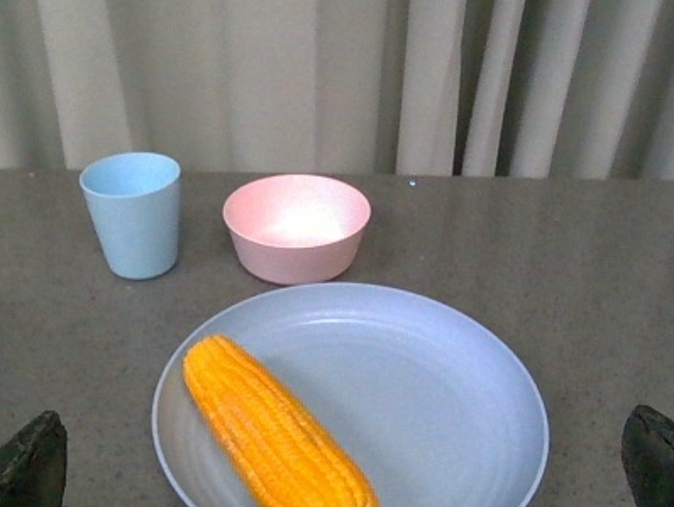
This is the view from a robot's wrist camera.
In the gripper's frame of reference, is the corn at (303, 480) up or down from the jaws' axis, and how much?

17.6 cm down.

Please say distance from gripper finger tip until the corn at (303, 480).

About 23.4 cm.

